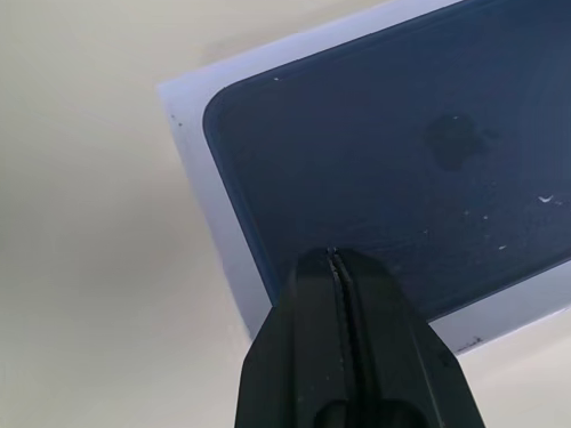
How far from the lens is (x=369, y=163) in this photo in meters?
0.109

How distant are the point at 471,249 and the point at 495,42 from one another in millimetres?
57

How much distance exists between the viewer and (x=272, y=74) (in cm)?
11.8

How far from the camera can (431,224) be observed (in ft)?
0.335

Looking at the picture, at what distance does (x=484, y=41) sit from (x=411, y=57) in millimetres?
20

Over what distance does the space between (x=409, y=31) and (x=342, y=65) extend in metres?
0.020

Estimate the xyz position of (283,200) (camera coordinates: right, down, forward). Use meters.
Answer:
(0.000, -0.003, 0.106)

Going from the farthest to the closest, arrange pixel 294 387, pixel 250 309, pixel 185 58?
pixel 185 58, pixel 250 309, pixel 294 387

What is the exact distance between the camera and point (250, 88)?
11.6cm

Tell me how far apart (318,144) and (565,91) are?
2.55 inches

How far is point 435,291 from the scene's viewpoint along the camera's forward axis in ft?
0.322

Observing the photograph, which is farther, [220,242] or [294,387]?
[220,242]

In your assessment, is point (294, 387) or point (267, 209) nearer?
point (294, 387)

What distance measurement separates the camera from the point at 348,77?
0.117m

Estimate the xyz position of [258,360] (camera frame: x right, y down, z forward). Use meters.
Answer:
(-0.004, 0.021, 0.065)

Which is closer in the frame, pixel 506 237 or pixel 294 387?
pixel 294 387

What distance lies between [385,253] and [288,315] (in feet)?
0.130

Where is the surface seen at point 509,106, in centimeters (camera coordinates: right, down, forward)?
(5.6, -2.7, 11.2)

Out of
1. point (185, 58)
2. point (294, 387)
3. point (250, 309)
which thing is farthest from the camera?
point (185, 58)

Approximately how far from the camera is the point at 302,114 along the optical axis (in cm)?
11.4

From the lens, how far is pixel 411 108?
0.112 metres

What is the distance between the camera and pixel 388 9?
0.123 m

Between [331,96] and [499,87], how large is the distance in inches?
1.67
